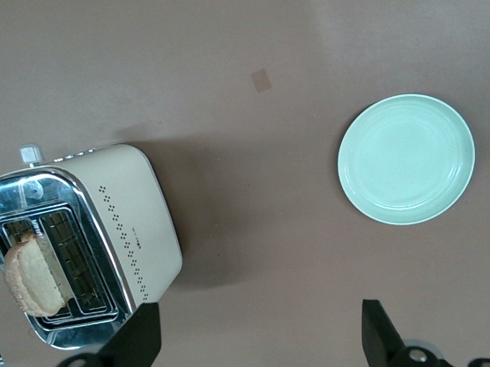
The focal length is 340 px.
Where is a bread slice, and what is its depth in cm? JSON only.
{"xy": [31, 274], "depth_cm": 39.5}
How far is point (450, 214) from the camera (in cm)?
54.7
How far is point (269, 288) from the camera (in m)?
0.614
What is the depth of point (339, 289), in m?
0.602
